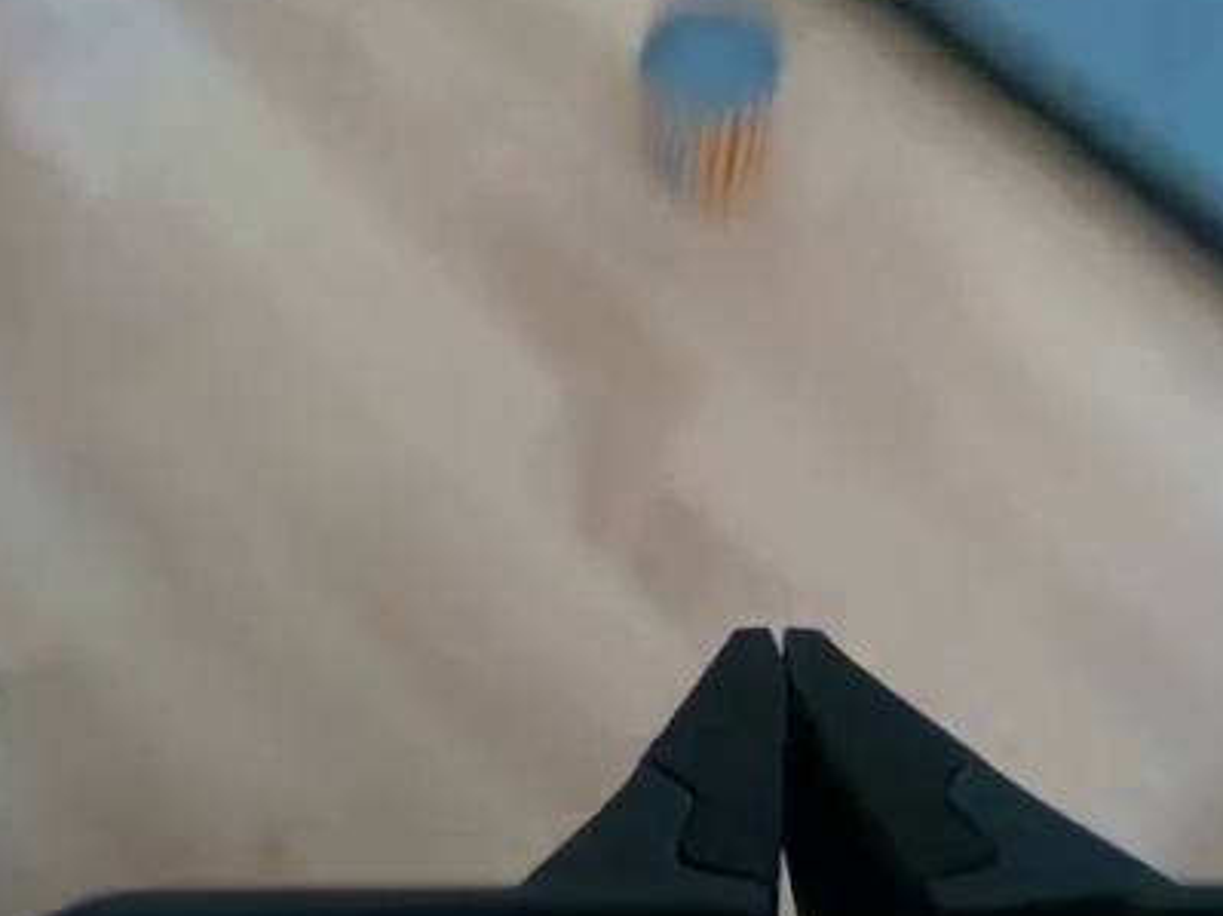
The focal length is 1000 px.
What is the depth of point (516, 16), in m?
0.502
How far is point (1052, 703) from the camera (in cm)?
42.1
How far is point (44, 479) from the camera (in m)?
0.446
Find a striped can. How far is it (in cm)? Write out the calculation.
Position in the image: (712, 93)
Edges: (640, 77), (770, 110)
Span in the image = √((770 - 640)² + (110 - 77)²) = 134 px
Physical span ≈ 5.9 cm
Depth = focal length × physical span / span in the image = 1000 × 5.9 / 134 = 44.0 cm
